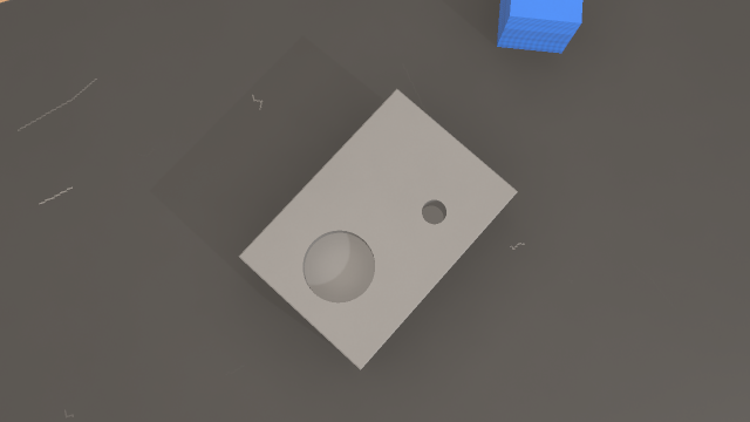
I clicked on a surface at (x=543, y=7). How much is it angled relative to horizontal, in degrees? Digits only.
0

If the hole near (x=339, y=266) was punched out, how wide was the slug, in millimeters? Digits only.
29

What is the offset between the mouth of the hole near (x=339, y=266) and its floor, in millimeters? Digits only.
6

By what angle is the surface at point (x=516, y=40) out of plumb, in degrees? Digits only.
0

